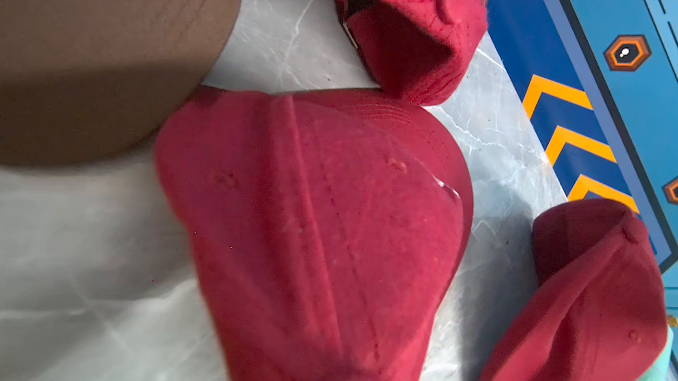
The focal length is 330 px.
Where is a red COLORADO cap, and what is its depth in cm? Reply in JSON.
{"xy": [583, 340], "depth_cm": 21.9}
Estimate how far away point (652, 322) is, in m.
0.222
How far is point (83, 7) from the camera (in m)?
0.116
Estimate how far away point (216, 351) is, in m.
0.146
